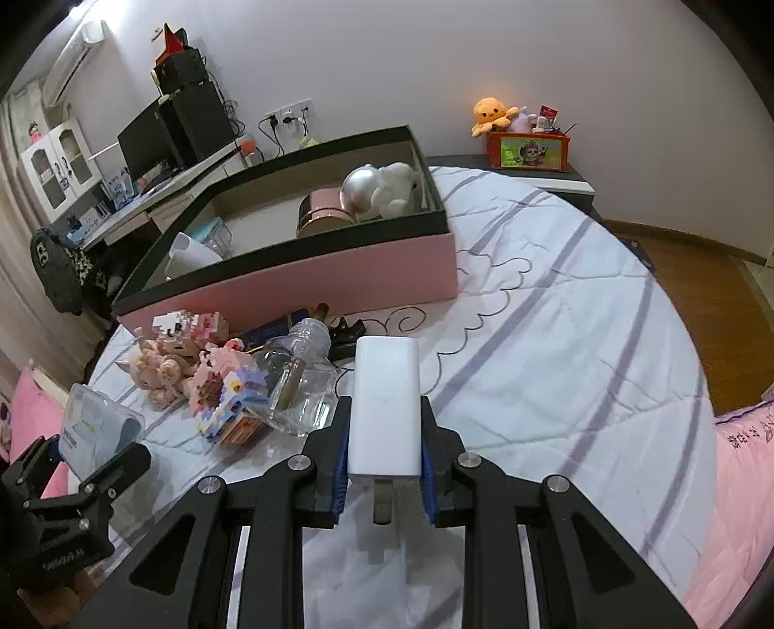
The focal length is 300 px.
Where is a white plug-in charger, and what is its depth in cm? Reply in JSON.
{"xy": [387, 381], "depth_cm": 9.9}
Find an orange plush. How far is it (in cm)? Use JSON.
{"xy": [489, 113], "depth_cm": 83.2}
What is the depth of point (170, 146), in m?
0.867
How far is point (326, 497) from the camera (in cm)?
6.7
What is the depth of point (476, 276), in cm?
18.4
